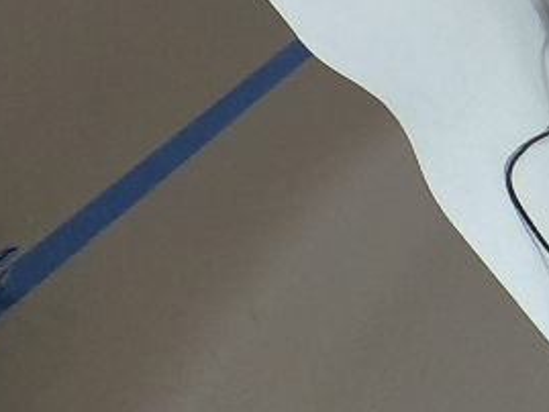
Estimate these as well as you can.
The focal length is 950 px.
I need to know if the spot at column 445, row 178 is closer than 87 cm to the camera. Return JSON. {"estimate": true}
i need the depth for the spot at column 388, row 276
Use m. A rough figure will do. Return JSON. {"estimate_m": 0.39}
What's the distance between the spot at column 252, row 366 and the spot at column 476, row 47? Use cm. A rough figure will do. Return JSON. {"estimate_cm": 48}
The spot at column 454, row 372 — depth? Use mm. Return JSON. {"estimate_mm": 388}
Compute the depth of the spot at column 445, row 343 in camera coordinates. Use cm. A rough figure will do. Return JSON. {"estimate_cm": 39}
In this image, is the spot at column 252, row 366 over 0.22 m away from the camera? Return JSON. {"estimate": true}
